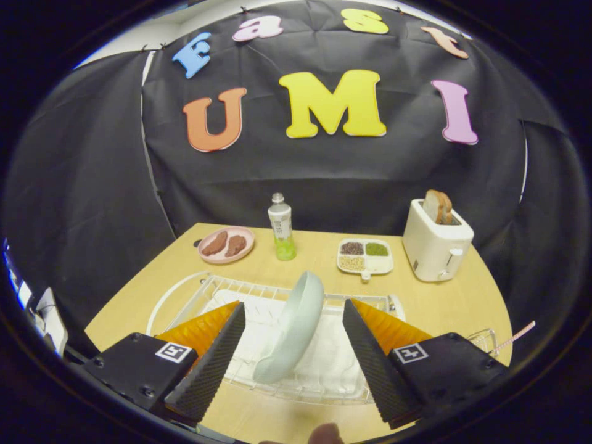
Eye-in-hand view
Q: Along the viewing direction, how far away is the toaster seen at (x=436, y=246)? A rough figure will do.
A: About 15 inches.
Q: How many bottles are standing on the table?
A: One
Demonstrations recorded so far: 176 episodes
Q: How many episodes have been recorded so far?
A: 176 episodes
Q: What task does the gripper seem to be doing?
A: Handling a dish at a drying rack
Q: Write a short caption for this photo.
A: A gripper works over a wooden table set with kitchen items, in front of a black curtain with colorful letters.
